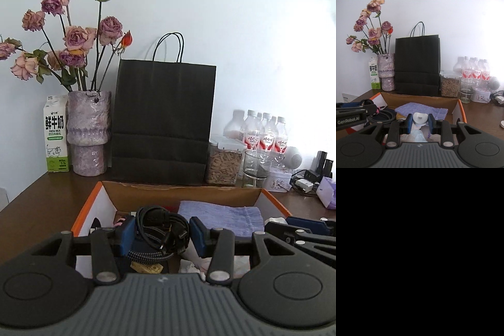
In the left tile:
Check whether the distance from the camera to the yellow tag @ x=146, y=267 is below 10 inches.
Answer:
yep
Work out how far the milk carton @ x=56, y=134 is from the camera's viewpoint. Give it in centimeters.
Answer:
about 49.2 centimeters
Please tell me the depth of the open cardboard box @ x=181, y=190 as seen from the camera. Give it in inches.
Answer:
about 13.9 inches
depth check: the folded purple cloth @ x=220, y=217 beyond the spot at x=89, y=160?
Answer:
nope
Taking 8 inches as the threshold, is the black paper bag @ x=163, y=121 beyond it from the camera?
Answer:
yep
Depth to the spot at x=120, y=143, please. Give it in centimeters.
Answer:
about 49.9 centimeters
